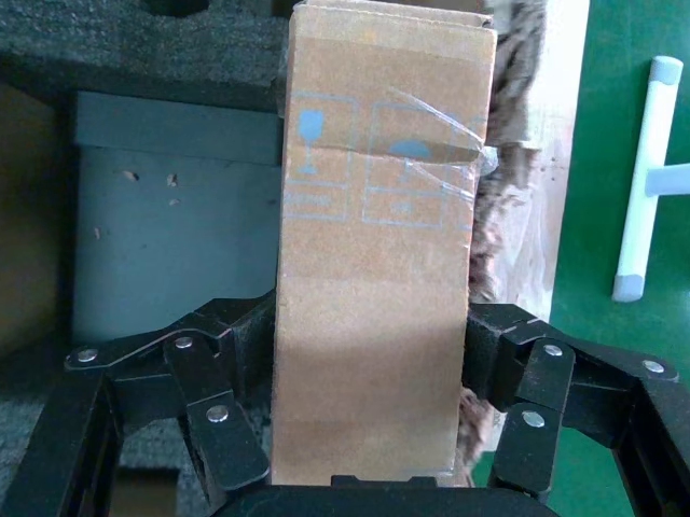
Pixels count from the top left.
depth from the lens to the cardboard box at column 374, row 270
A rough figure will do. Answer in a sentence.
From where the picture was taken, the cardboard box at column 374, row 270 is about 5 inches away.
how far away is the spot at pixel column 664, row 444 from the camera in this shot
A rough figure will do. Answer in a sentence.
Looking through the camera, the spot at pixel column 664, row 444 is about 3 inches away.
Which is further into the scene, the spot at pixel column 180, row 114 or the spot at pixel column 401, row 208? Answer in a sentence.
Checking the spot at pixel column 180, row 114 against the spot at pixel column 401, row 208, the farther from the camera turns out to be the spot at pixel column 180, row 114.
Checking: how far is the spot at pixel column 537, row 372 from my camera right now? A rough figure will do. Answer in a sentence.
From where the picture was taken, the spot at pixel column 537, row 372 is about 4 inches away.
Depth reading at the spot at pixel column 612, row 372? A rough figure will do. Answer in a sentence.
Relative to the camera, the spot at pixel column 612, row 372 sits at a depth of 4 inches.
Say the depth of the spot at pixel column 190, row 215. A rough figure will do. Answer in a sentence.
Along the camera's viewing axis, the spot at pixel column 190, row 215 is 16 inches out.
